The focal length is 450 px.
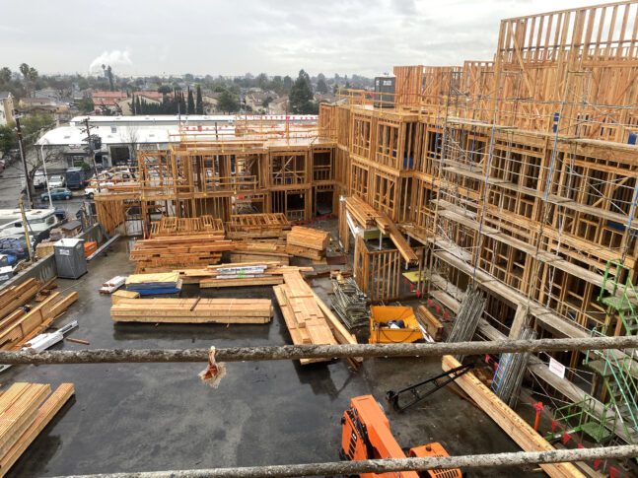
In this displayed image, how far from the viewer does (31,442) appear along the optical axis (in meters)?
12.7

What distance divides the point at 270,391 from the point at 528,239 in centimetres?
1027

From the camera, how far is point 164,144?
5466 centimetres

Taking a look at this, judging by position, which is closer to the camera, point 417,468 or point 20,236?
point 417,468

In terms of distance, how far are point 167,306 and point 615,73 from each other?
19019 millimetres

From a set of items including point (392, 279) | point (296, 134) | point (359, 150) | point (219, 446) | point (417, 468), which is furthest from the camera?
point (296, 134)

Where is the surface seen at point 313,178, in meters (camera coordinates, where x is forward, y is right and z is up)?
(33.28, -0.44, 4.44)

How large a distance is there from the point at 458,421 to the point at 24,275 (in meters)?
19.6

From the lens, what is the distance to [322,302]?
68.7ft

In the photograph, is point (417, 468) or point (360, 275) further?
point (360, 275)

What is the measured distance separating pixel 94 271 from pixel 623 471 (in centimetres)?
2397

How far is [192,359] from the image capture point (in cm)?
274

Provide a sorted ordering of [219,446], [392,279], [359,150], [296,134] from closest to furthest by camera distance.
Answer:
1. [219,446]
2. [392,279]
3. [359,150]
4. [296,134]

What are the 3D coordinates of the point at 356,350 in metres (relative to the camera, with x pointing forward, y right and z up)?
(2.84, 0.24, -0.70)

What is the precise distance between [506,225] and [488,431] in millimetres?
7146

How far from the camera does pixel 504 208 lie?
17.5 meters

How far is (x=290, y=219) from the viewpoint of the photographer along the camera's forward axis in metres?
32.3

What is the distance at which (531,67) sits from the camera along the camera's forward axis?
55.0 feet

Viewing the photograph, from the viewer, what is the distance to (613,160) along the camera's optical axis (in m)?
12.3

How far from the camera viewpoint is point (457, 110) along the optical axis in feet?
68.7

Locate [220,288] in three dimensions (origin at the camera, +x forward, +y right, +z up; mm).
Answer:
(22719, -4969, -2484)

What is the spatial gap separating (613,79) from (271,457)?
1663 centimetres

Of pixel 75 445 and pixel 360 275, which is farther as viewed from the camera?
pixel 360 275
